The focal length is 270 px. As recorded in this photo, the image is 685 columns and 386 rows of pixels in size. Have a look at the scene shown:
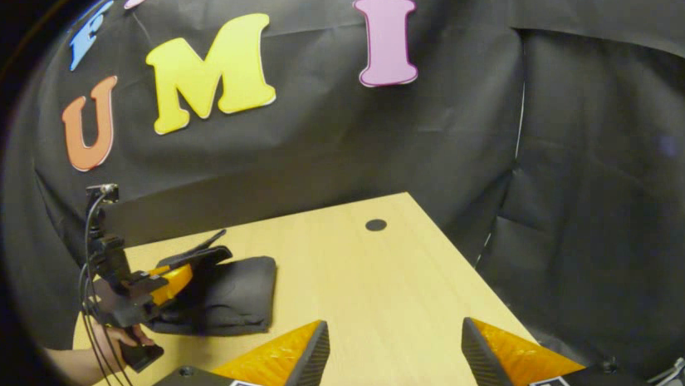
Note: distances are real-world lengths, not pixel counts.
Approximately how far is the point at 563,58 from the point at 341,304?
39.11 inches

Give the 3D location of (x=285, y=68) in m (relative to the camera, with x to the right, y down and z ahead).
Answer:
(-0.154, -0.346, 0.584)

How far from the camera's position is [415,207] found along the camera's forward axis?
770 mm

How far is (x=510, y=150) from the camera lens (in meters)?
0.825

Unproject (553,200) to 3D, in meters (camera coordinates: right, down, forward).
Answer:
(0.726, 0.013, 0.716)

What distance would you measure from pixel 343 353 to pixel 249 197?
0.539 meters

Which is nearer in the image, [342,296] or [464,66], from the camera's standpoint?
[342,296]

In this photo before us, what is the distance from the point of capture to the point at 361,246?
618 mm

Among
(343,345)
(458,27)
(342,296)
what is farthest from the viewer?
(458,27)

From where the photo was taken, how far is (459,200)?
89.5 centimetres

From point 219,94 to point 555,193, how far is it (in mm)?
1076

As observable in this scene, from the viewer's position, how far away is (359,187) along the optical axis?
82.2 cm

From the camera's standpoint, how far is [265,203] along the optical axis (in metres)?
0.760

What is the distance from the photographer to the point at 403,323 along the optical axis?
0.394m

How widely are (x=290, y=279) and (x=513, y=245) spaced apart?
2.943 ft

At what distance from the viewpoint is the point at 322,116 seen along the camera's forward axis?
67.2 centimetres

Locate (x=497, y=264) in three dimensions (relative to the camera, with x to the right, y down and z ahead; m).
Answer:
(0.680, 0.351, 0.993)

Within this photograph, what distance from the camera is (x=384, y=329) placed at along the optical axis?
38.6 cm

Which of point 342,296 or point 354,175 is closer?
point 342,296

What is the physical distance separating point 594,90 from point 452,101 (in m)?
0.470

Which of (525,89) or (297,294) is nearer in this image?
(297,294)

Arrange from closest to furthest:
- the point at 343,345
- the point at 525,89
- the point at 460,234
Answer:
the point at 343,345
the point at 525,89
the point at 460,234

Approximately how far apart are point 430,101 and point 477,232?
2.131 feet
